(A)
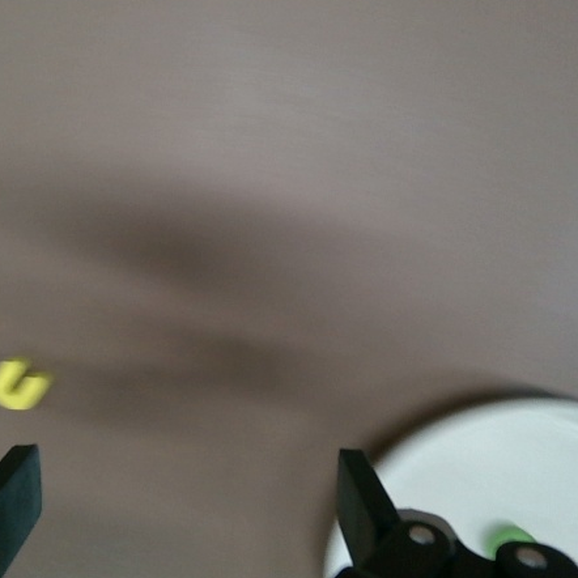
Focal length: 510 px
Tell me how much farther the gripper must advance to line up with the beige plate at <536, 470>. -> About 9.8 centimeters.
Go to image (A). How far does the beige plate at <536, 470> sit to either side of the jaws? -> 17.9 centimeters right.
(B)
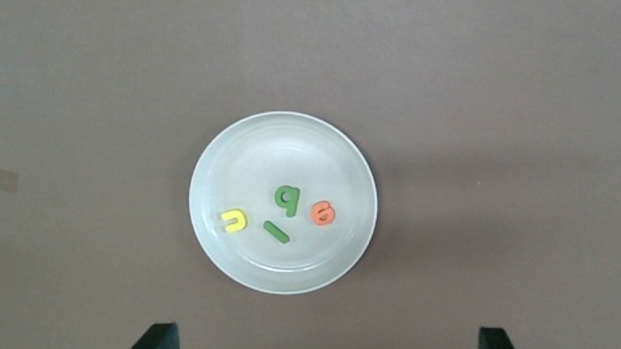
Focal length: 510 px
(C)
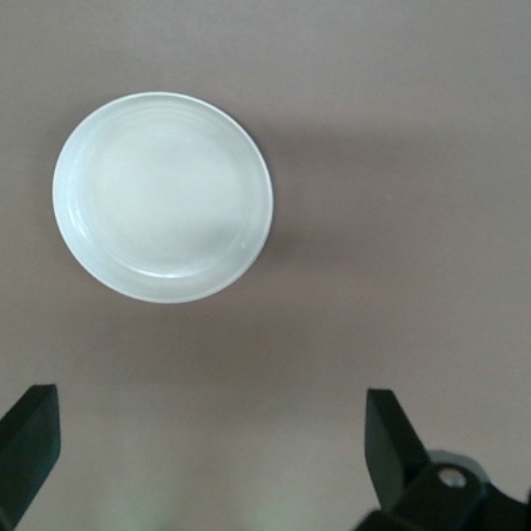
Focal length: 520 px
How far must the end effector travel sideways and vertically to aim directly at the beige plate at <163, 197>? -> I'd say 6.9 centimeters left and 3.3 centimeters up.
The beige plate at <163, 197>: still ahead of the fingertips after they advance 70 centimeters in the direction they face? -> no
